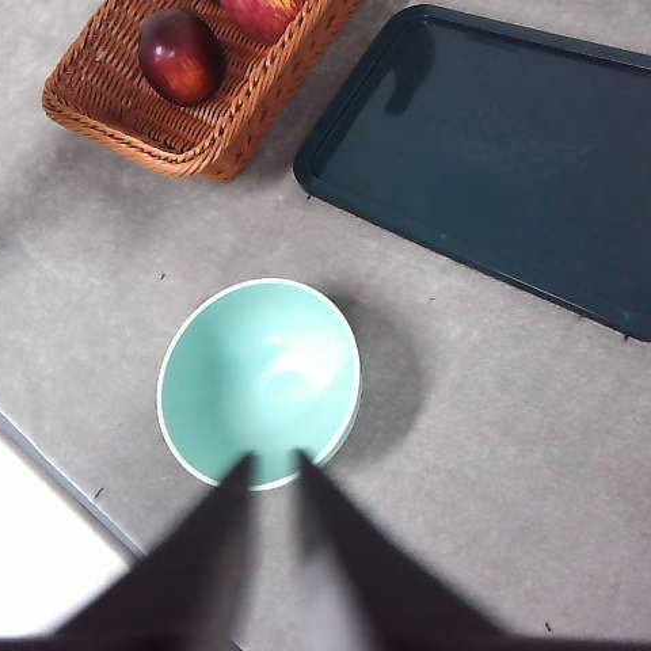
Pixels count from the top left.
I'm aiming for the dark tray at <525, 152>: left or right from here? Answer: right
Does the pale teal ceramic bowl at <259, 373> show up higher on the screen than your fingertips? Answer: yes
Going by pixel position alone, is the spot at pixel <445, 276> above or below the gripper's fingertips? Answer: above
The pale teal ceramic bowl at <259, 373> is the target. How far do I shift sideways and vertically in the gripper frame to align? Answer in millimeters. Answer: left by 9 mm; down by 97 mm
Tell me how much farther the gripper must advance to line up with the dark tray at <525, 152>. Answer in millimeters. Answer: 284 mm
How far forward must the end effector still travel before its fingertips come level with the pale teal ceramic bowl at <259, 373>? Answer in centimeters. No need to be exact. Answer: 24 cm
